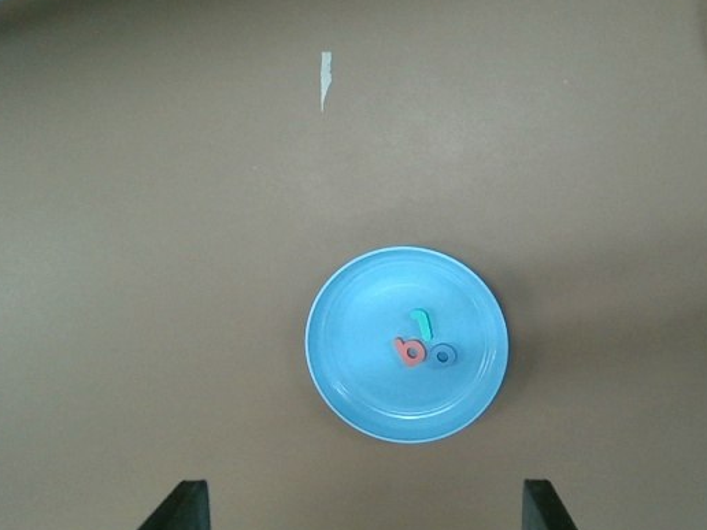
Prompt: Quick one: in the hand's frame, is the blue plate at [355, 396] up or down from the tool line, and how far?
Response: down: 7.8 centimetres

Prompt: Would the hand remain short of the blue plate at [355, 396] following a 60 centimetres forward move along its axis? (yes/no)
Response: no

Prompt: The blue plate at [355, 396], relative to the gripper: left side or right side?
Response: left

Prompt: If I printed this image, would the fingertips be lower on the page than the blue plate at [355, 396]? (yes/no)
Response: yes

